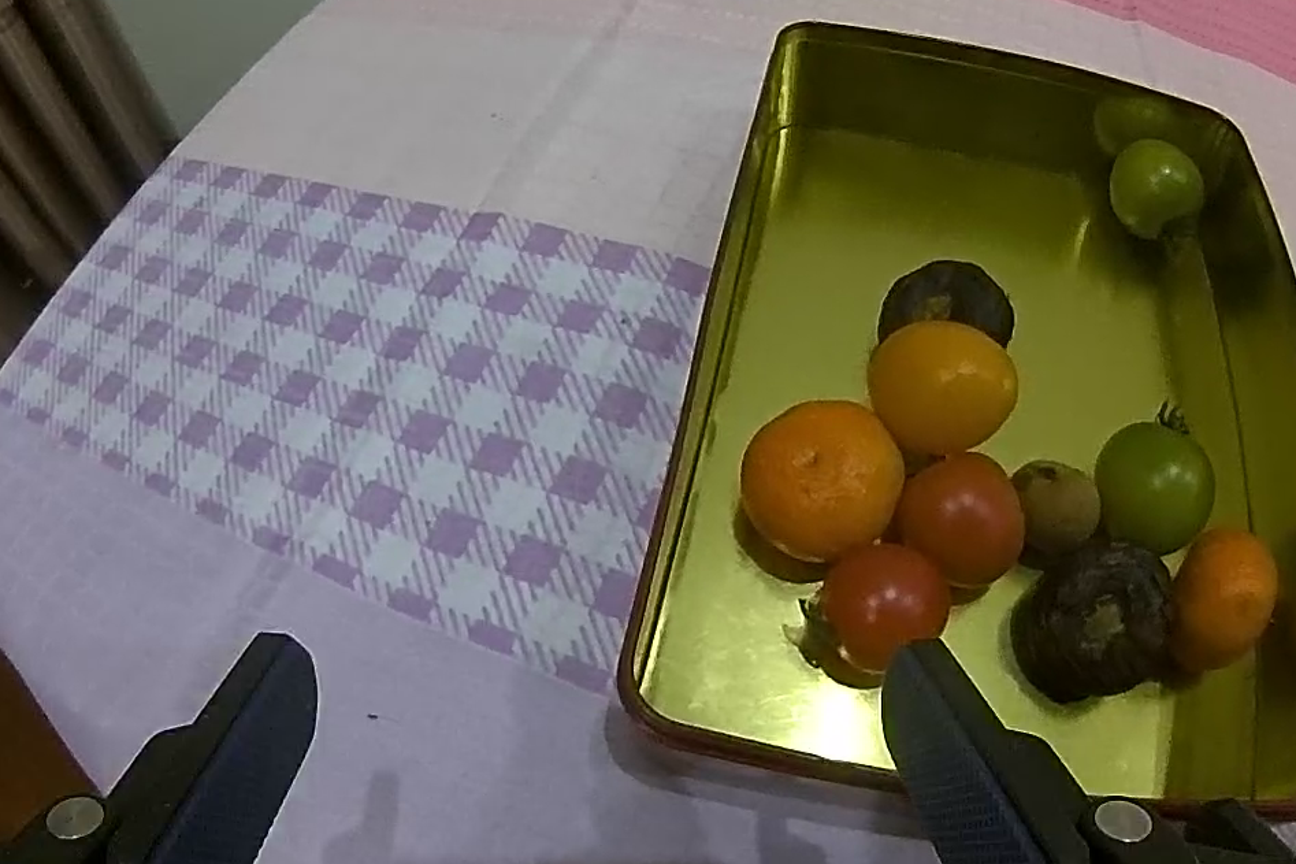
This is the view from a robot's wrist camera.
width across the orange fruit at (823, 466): 40 mm
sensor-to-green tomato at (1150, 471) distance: 184 mm
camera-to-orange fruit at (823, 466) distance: 193 mm
